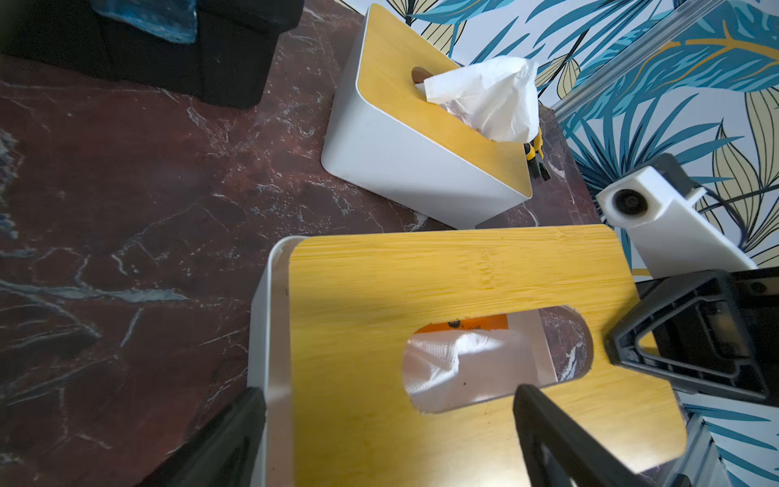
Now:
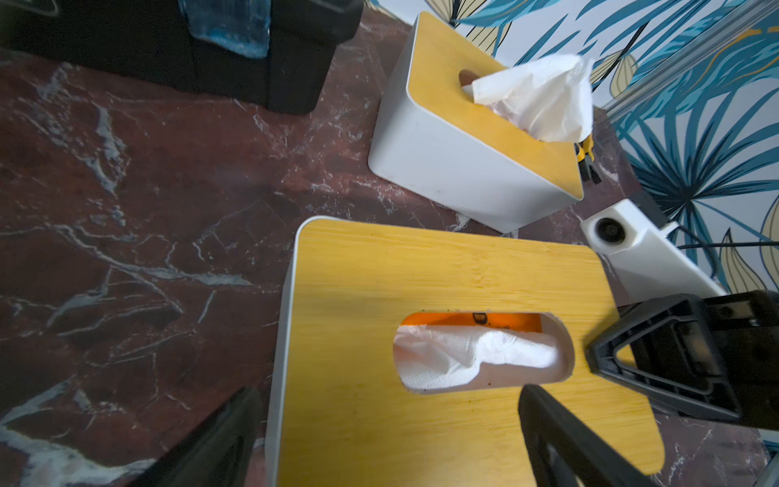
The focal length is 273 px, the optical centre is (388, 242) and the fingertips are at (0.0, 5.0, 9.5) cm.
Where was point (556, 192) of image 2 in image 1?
[506, 190]
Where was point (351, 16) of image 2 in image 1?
[290, 2]
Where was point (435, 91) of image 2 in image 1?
[387, 88]
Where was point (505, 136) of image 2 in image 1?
[458, 136]
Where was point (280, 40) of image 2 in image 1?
[211, 25]
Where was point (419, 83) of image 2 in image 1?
[369, 80]
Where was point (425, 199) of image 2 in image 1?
[382, 198]
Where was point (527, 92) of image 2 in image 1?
[478, 93]
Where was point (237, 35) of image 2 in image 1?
[155, 16]
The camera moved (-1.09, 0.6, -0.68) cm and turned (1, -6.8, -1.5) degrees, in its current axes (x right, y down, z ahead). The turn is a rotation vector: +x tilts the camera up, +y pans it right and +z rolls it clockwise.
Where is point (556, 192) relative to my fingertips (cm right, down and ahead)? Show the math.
Same point in image 1: (506, 190)
Lens distortion: small
Without the rotation = (506, 190) rotated by (-1, 6.8, 1.5) degrees = (548, 196)
Disparity in x = 548 - 556 = -8 px, too small to triangulate
Depth by eye ~ 26.7 cm
Right of the camera ~ 16.4 cm
Down from the camera ~ -4.6 cm
From the fingertips = (right, down, depth) - fingertips = (16.4, -4.6, 26.7) - (0.0, 5.0, 9.5) = (16.4, -9.6, 17.2) cm
Would closing now pinch that exact spot? no
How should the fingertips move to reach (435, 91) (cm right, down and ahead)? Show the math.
Same point in image 1: (387, 88)
Lens distortion: small
Without the rotation = (387, 88) rotated by (-1, 6.8, 1.5) degrees = (423, 94)
Disparity in x = 423 - 435 = -12 px
Pixels from centre = 423 - 388 = 35 px
Depth = (focal length * move right - pixels from centre * move ahead) / disparity = (273 * (-1.09) - 35 * (-0.68)) / (-12) = (-297.57 - (-23.8)) / (-12) = -273.77 / (-12) = 22.8 cm
Right of the camera ~ 3.9 cm
Down from the camera ~ -11.9 cm
From the fingertips = (right, down, depth) - fingertips = (3.9, -11.9, 22.8) - (0.0, 5.0, 9.5) = (3.9, -16.9, 13.3) cm
Would closing now pinch that exact spot? no
